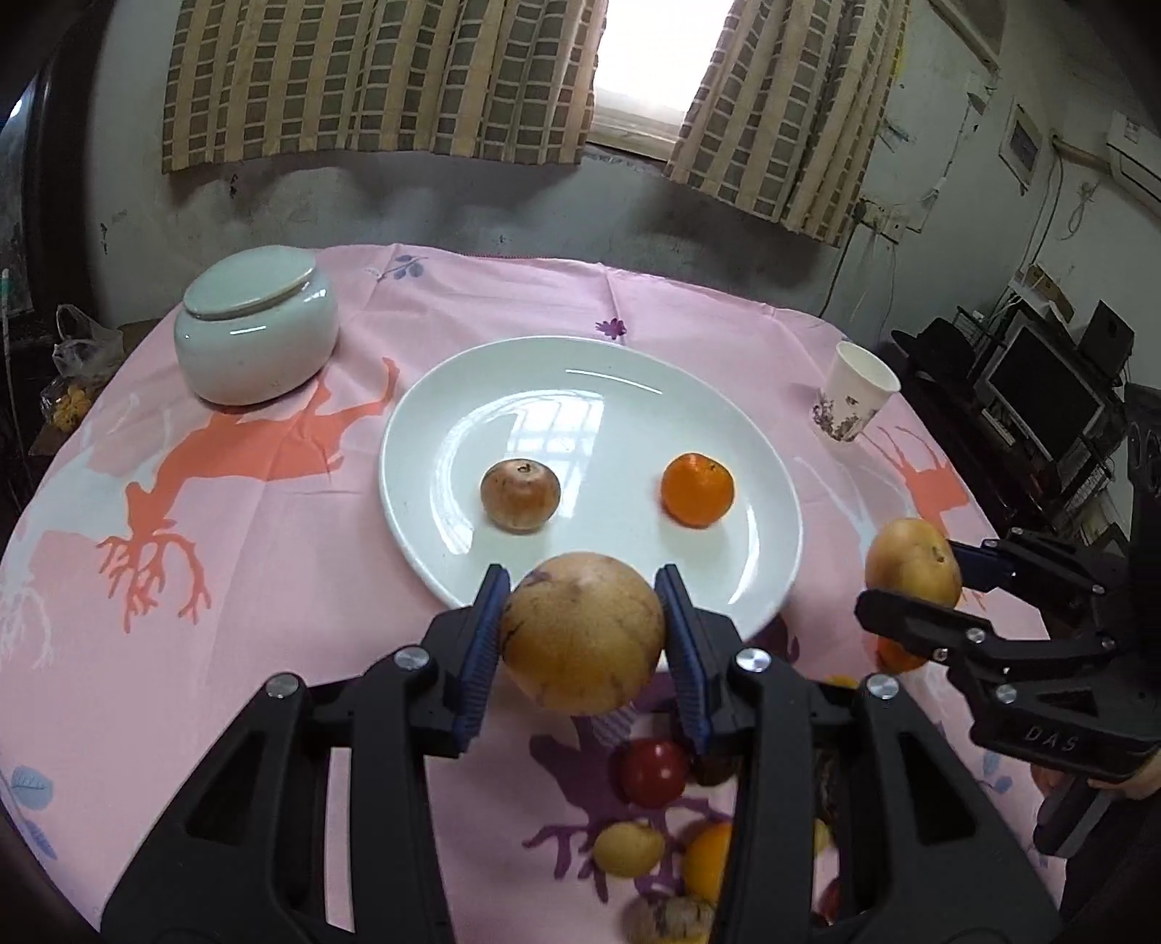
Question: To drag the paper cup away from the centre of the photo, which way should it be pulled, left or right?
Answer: Right

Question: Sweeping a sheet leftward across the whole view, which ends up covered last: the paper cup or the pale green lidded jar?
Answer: The pale green lidded jar

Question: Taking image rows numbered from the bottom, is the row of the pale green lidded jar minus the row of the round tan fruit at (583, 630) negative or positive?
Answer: Positive

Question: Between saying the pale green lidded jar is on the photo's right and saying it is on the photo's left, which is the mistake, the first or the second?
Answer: The first

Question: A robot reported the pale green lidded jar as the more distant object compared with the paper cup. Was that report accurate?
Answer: No

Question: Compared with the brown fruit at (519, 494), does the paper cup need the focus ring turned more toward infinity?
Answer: Yes

